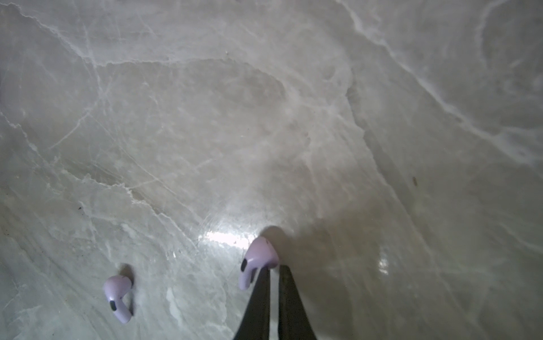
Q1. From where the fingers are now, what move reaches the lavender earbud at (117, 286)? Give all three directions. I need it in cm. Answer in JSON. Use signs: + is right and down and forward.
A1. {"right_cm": -10.1, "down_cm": 3.2, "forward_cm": 1.7}

